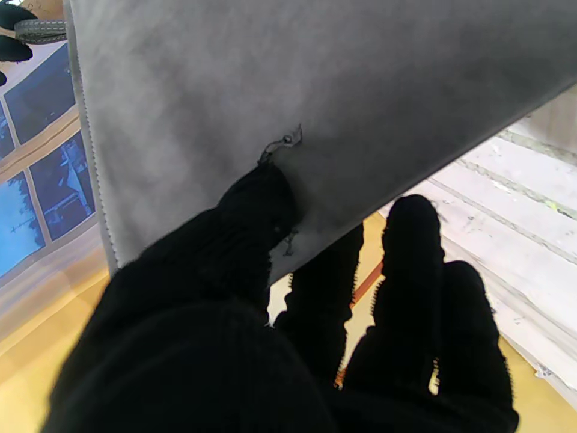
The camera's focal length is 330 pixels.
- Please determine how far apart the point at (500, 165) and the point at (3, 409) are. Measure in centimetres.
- 69.9 cm
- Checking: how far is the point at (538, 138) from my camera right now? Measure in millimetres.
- 188 mm
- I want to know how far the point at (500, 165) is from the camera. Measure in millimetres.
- 229 mm
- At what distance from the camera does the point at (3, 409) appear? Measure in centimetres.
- 46.6 cm
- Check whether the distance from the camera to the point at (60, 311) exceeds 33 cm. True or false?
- true
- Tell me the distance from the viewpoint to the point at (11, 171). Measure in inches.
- 25.9 in
